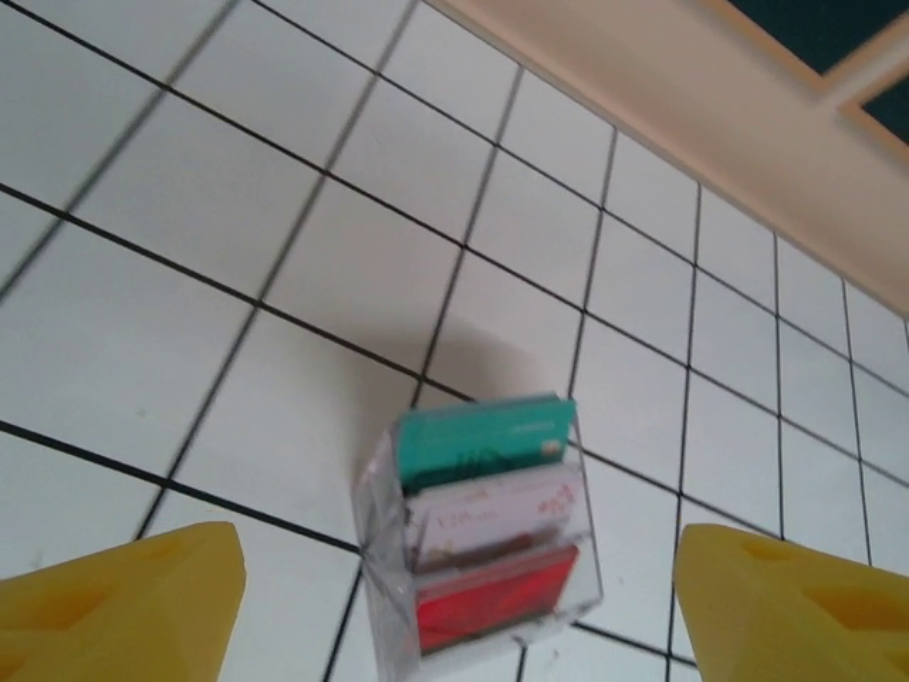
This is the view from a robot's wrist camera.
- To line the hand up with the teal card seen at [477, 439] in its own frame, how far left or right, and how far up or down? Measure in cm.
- Aligning the claw with the teal card seen at [477, 439] in the tool frame takes 1.0 cm right and 8.1 cm down.
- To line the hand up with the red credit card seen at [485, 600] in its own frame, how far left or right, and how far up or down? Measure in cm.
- To line the gripper up with the red credit card seen at [485, 600] in its own frame, it should move 1.3 cm right and 14.1 cm down.
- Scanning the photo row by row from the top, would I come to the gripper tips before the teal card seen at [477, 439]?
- Nope.
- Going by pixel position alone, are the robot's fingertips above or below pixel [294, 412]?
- The robot's fingertips appear below pixel [294, 412] in the image.
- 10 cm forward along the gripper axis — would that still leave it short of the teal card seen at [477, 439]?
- Yep
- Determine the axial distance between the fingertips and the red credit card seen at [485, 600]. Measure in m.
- 0.104 m or so.
